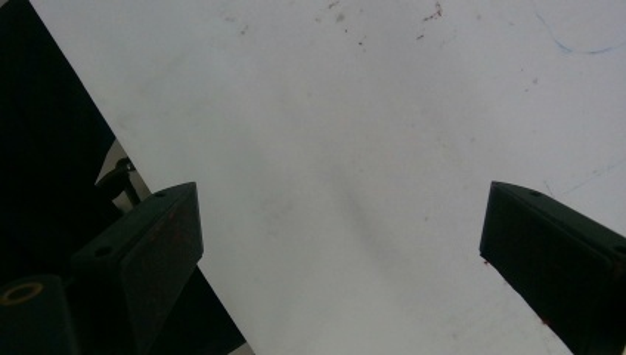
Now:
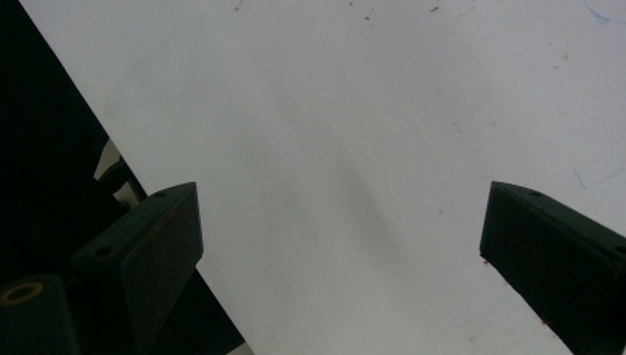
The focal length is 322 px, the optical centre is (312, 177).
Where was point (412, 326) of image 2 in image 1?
[401, 324]
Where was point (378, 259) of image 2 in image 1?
[370, 261]
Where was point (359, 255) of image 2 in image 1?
[352, 257]
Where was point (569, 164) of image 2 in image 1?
[540, 176]
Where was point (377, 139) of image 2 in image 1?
[369, 152]
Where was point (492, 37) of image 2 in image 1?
[471, 62]
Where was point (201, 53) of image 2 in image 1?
[209, 72]
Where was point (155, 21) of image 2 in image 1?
[168, 42]
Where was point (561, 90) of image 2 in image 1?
[532, 110]
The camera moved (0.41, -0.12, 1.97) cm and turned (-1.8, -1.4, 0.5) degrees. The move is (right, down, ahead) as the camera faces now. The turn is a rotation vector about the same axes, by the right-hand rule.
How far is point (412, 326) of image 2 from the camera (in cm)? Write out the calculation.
Match in image 1: (401, 324)
Lens distortion: small
With the camera's turn undone = (401, 324) rotated by (1.8, 1.4, -0.5) degrees = (409, 312)
Shift in y = 312 - 326 = -14 px
Pixels from centre = 312 - 177 = 135 px
Depth = (focal length * move down - pixels from centre * move ahead) / shift = (322 * (-0.12) - 135 * 1.97) / (-14) = (-38.64 - 265.95) / (-14) = -304.59 / (-14) = 21.8 cm
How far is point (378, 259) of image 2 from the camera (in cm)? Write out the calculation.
Match in image 1: (370, 261)
Lens distortion: small
With the camera's turn undone = (370, 261) rotated by (1.8, 1.4, -0.5) degrees = (378, 250)
Shift in y = 250 - 259 = -9 px, too small to triangulate
Depth ~ 21.5 cm
